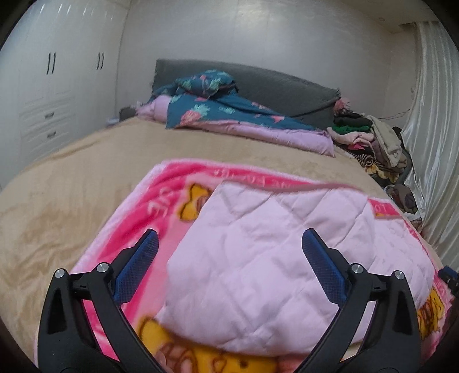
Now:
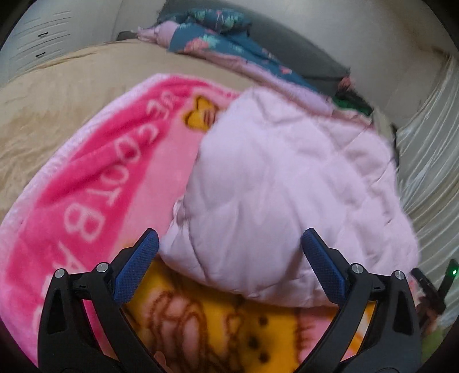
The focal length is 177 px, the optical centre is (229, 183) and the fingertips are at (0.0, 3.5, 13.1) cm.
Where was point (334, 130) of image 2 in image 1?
[295, 205]
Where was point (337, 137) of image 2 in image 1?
[298, 211]
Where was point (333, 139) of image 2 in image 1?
[295, 213]
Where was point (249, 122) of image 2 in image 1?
[213, 224]
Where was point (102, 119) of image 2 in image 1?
[115, 223]
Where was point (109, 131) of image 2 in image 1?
[122, 234]
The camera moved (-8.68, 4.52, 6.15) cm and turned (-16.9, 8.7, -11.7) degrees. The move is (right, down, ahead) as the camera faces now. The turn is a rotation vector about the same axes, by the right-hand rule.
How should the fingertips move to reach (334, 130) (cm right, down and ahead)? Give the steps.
Same point in image 1: (295, 205)
Lens distortion: too large to triangulate
Depth ≈ 19.4 cm
Right of the camera ≈ 13.8 cm
Down from the camera ≈ -6.8 cm
Offset = (right, down, depth) - fingertips = (13.8, -6.8, 19.4) - (0.0, 3.5, 13.1) = (13.8, -10.3, 6.3) cm
Is that point where the fingertips would close? no
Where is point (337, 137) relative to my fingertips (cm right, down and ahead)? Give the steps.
Same point in image 1: (298, 211)
Lens distortion: too large to triangulate
Depth ≈ 19.1 cm
Right of the camera ≈ 14.0 cm
Down from the camera ≈ -5.9 cm
Offset = (right, down, depth) - fingertips = (14.0, -5.9, 19.1) - (0.0, 3.5, 13.1) = (14.0, -9.4, 6.0) cm
Is that point where the fingertips would close? no
